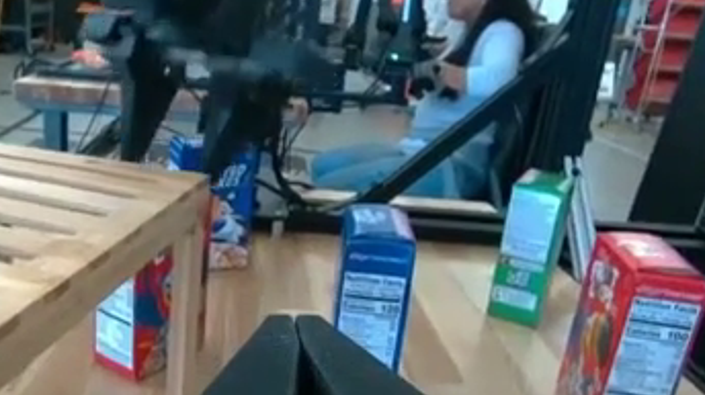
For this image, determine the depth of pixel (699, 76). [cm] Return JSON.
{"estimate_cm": 350.3}
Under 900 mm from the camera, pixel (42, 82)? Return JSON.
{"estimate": false}
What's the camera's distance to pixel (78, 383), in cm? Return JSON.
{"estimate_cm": 40.9}
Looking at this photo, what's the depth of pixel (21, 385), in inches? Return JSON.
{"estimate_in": 15.6}
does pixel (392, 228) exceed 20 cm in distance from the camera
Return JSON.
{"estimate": true}
